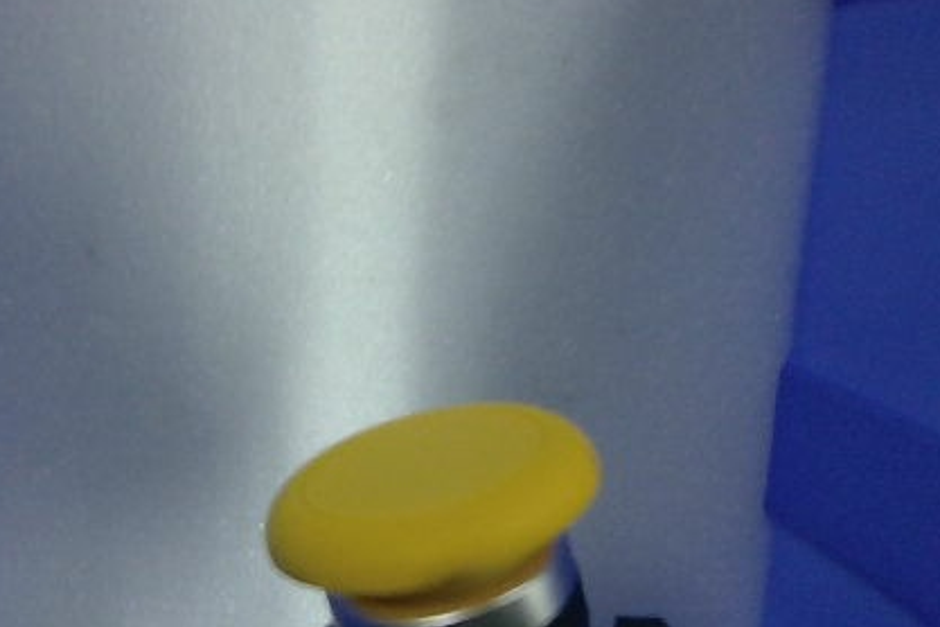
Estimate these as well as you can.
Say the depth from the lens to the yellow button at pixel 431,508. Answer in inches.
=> Somewhere near 5.0 inches.
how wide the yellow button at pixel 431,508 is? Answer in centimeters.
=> About 4.3 centimeters across.
